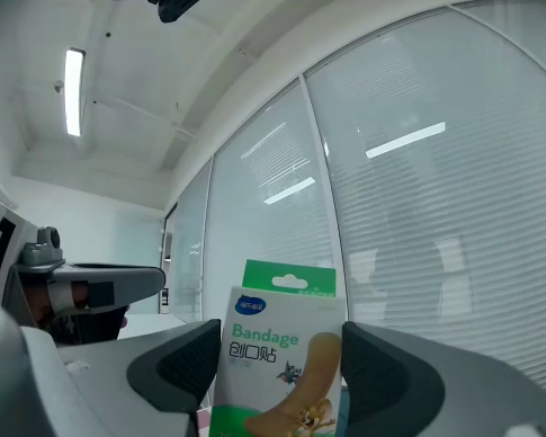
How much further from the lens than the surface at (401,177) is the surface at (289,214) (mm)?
285 mm
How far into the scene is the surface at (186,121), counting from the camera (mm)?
2313 mm
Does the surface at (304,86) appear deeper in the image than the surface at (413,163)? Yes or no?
Yes
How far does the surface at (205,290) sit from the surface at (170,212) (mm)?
1982 mm
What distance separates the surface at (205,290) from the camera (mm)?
1109 mm
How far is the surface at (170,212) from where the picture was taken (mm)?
2581 mm
